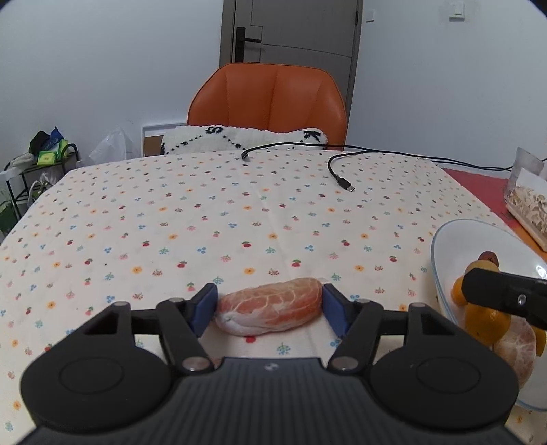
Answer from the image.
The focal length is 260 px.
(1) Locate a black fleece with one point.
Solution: Not in the image.
